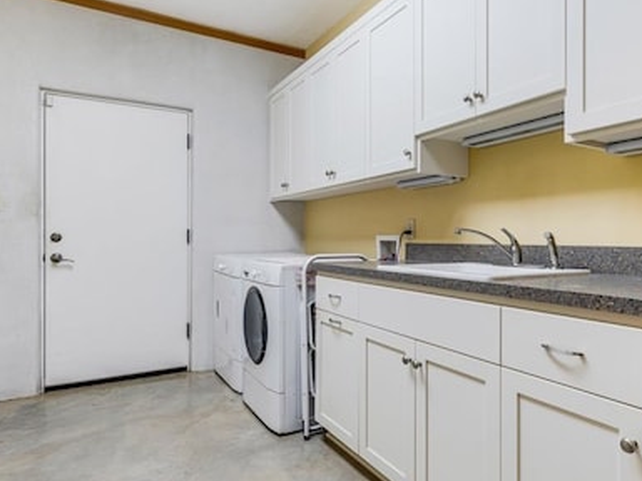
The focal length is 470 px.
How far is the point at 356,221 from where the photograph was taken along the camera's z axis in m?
3.21

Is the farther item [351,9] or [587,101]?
[351,9]

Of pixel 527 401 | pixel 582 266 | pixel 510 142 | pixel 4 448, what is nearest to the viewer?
pixel 527 401

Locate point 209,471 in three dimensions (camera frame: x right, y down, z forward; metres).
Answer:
(-0.46, 0.99, 2.09)

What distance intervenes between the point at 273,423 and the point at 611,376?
1.83m

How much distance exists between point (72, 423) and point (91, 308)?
0.84 m

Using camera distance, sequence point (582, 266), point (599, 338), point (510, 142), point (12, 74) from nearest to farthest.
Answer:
point (599, 338), point (582, 266), point (510, 142), point (12, 74)

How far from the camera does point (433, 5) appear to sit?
190 cm

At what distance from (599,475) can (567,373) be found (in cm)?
22

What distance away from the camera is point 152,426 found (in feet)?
8.56

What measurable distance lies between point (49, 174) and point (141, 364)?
140 cm

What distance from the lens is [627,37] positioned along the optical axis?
3.86ft

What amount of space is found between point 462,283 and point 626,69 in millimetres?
740

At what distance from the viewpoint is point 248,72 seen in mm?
3768

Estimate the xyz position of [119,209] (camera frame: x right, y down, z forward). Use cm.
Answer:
(-135, -21, 339)

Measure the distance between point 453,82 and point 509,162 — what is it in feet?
1.44

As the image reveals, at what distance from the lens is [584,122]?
130cm

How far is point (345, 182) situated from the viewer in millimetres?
2685

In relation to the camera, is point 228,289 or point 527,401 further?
point 228,289

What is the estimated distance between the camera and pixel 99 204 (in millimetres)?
3336

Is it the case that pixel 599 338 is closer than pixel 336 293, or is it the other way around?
pixel 599 338

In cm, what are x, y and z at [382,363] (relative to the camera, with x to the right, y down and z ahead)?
(24, 46, 175)

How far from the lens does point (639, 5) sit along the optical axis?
1.15 meters
